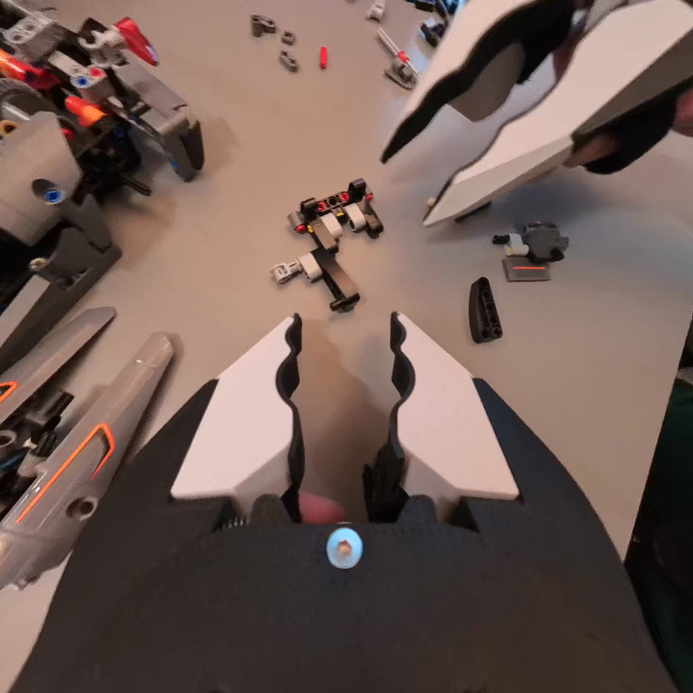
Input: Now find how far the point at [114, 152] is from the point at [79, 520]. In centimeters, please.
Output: 17.0 centimeters.
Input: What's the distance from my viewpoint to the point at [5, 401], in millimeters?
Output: 117 millimeters.
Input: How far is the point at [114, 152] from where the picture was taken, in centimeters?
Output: 14.7 centimeters.
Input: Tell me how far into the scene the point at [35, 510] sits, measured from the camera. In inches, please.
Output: 4.2 inches.
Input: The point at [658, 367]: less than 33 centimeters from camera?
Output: Yes.
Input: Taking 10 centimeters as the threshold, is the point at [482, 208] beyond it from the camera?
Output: Yes.
